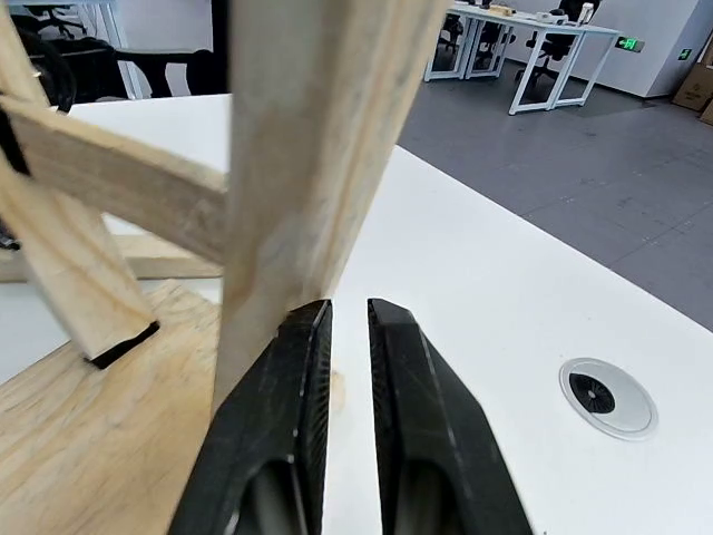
viewer distance to the spot at (618, 301) = 310 millimeters
the spot at (368, 35) vs the spot at (625, 398) farther = The spot at (625, 398)
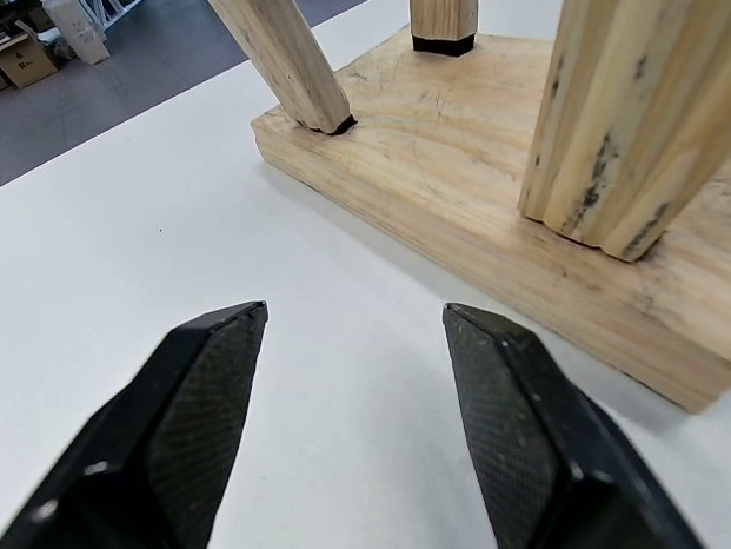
viewer distance to the spot at (184, 257) = 205 millimeters
the spot at (398, 230) vs the spot at (583, 268) farther = The spot at (398, 230)
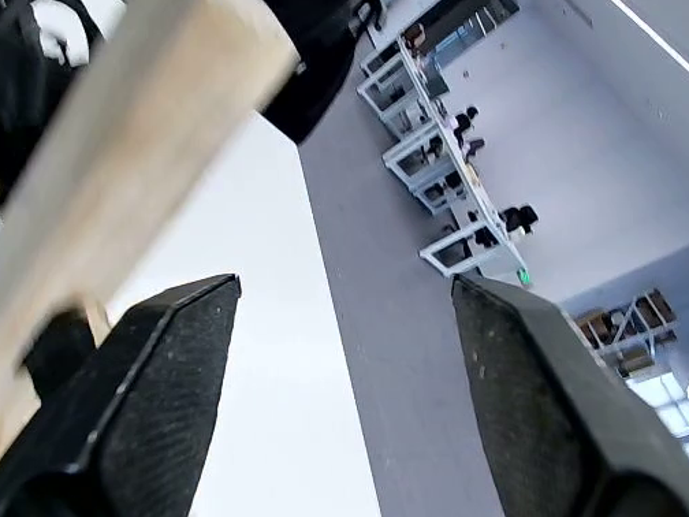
viewer distance to the spot at (49, 178) = 100 millimeters
the spot at (85, 226) vs the spot at (17, 60) farther = The spot at (17, 60)
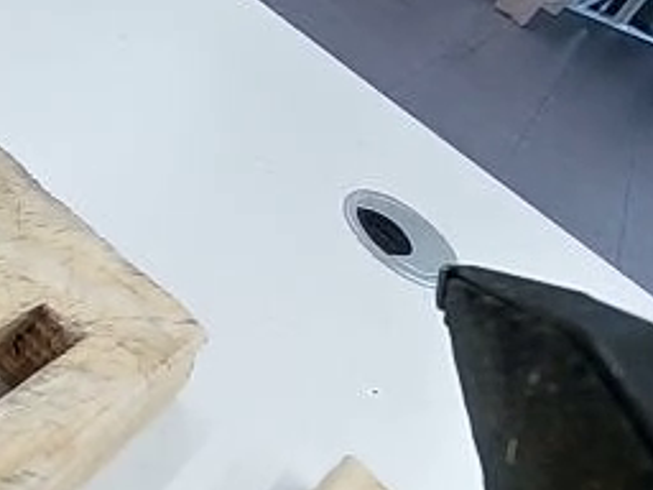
viewer distance to the spot at (128, 386) = 167 millimeters
the spot at (388, 146) vs the spot at (167, 473) farther = The spot at (388, 146)
